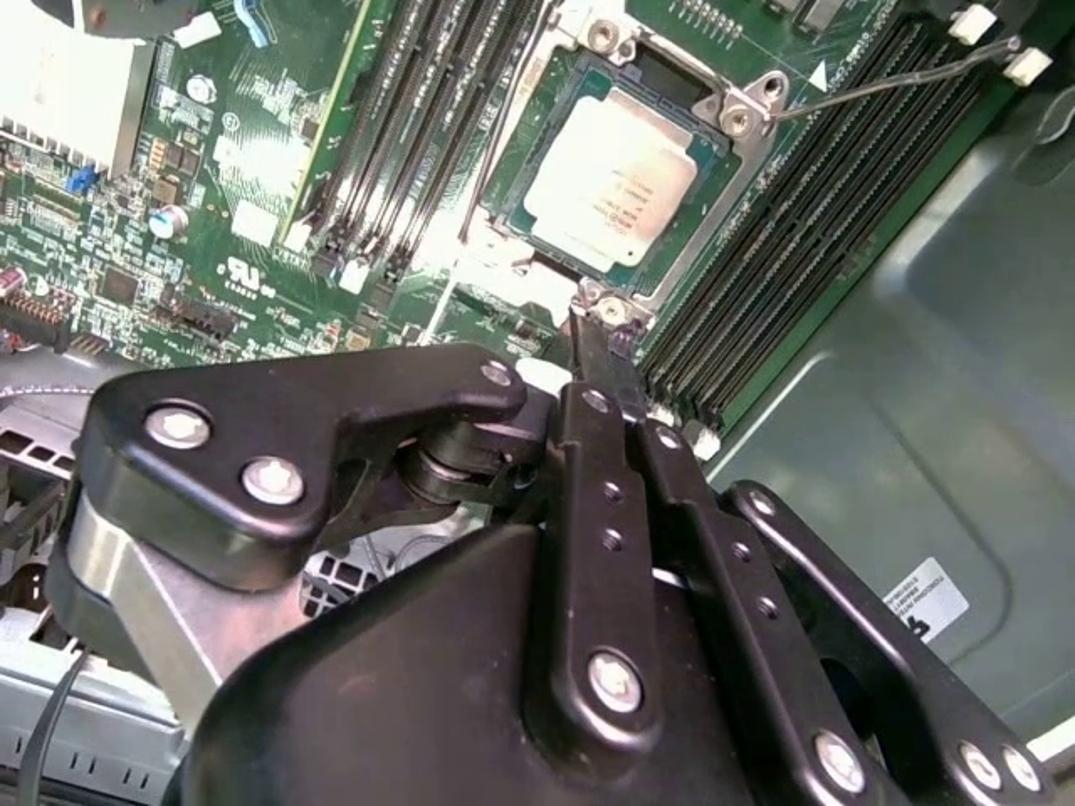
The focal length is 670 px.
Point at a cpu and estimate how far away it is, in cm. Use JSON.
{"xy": [613, 177], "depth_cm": 20.0}
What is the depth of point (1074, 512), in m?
0.131
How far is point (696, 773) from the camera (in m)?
0.066
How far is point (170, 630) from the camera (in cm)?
6.5
